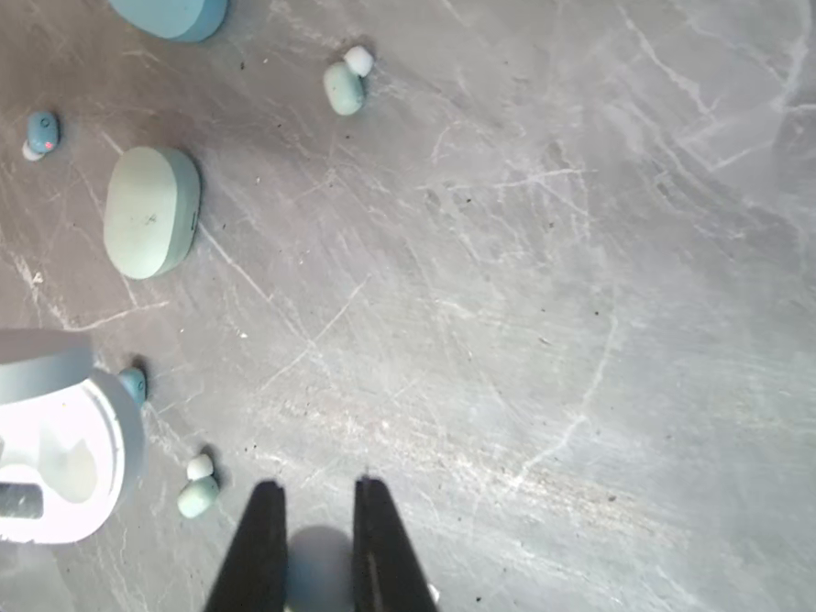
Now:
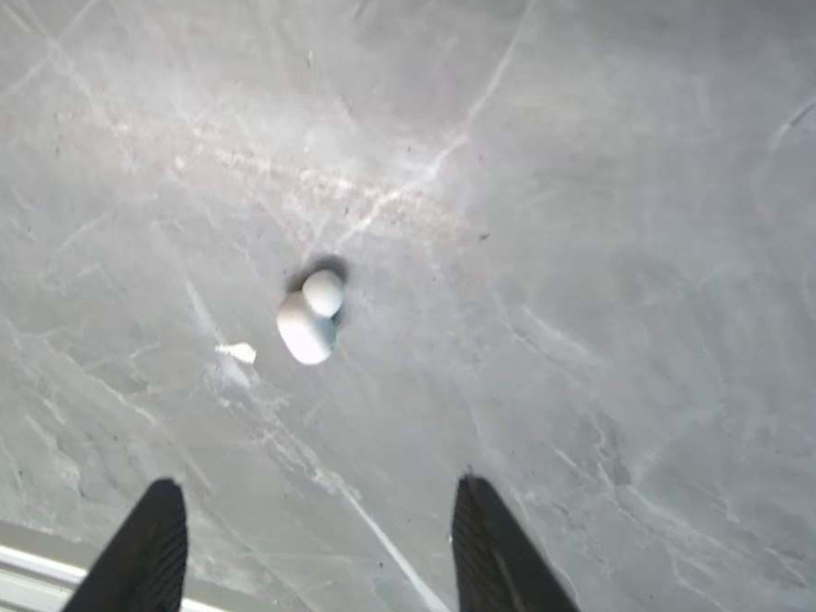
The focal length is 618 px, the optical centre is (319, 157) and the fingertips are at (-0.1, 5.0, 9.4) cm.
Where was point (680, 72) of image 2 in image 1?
[735, 373]
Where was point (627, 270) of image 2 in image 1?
[740, 538]
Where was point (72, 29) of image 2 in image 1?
[323, 334]
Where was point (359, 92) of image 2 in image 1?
[505, 380]
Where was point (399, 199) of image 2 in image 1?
[541, 462]
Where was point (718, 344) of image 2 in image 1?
out of view
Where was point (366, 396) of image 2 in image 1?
out of view
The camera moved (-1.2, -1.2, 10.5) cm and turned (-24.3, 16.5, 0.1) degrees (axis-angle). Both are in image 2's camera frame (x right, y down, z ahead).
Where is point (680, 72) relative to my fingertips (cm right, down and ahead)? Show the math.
Same point in image 1: (735, 373)
Lens distortion: small
Without the rotation = (735, 373) rotated by (24.3, -16.5, -0.1) degrees = (499, 91)
Parallax in x = 499 - 680 = -181 px
Pixels from centre = 499 - 319 = 180 px
Depth = (focal length * move right - pixels from centre * move ahead) / parallax = (618 * (-1.2) - 180 * 10.5) / (-181) = (-741.6 - 1890) / (-181) = -2631.6 / (-181) = 14.5 cm
Right of the camera = (x - centre x) * depth / focal length = (680 - 319) * 14.5 / 618 = 8.5 cm
Down from the camera = (y - centre y) * depth / focal length = (72 - 157) * 14.5 / 618 = -2.0 cm
Offset = (right, down, depth) - fingertips = (8.5, -2.0, 14.5) - (-0.1, 5.0, 9.4) = (8.6, -7.0, 5.1) cm
Would closing now pinch that exact spot? no
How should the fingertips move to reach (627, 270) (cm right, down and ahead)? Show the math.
Same point in image 1: (740, 538)
Lens distortion: small
Without the rotation = (740, 538) rotated by (24.3, -16.5, -0.1) degrees = (480, 211)
Parallax in x = 480 - 627 = -147 px
Pixels from centre = 480 - 319 = 161 px
Depth = (focal length * move right - pixels from centre * move ahead) / parallax = (618 * (-1.2) - 161 * 10.5) / (-147) = (-741.6 - 1690.5) / (-147) = -2432.1 / (-147) = 16.5 cm
Right of the camera: about 8.3 cm
Down from the camera: about 2.8 cm
Offset = (right, down, depth) - fingertips = (8.3, 2.8, 16.5) - (-0.1, 5.0, 9.4) = (8.4, -2.2, 7.1) cm
Would closing now pinch that exact spot? no
